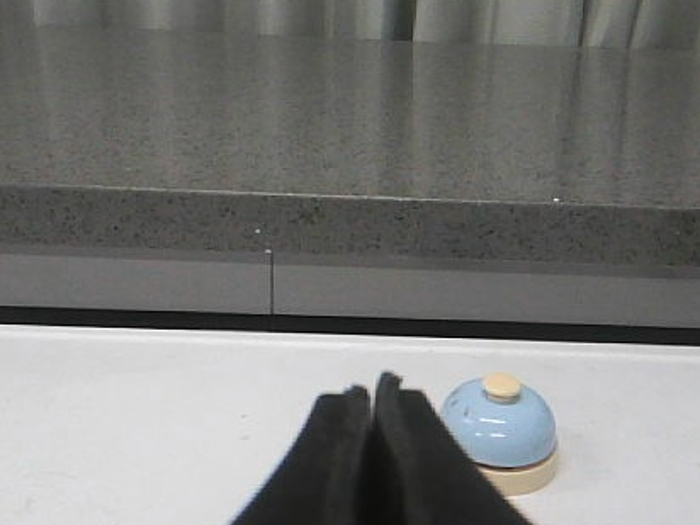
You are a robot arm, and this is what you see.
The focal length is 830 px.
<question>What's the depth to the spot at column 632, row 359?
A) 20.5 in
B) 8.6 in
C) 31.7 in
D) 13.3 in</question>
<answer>A</answer>
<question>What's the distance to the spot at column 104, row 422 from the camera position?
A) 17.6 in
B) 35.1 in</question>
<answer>A</answer>
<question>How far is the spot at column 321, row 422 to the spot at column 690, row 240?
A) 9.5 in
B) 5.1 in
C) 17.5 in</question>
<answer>C</answer>
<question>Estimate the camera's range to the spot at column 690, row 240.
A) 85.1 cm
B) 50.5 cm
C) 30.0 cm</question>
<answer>B</answer>
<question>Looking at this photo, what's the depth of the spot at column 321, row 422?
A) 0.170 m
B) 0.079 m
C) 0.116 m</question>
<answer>C</answer>
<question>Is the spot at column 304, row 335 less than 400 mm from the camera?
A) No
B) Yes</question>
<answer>A</answer>
